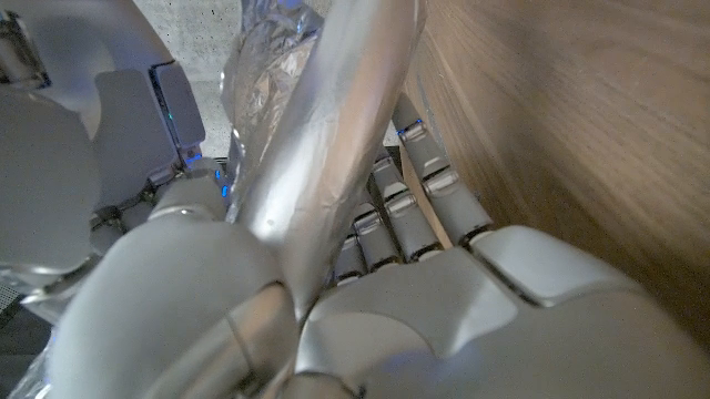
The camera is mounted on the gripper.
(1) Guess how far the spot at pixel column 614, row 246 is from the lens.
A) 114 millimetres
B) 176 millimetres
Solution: A
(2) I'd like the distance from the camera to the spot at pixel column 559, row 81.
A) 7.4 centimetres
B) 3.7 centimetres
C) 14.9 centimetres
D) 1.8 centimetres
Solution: C
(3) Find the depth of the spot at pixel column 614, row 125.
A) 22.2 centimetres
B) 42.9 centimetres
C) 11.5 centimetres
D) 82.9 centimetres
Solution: C
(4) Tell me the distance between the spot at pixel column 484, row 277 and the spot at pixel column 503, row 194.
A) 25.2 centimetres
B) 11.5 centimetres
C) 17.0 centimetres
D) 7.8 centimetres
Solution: C
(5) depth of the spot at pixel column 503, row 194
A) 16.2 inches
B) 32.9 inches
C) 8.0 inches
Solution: C
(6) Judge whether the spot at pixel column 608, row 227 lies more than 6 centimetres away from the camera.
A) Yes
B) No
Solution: A
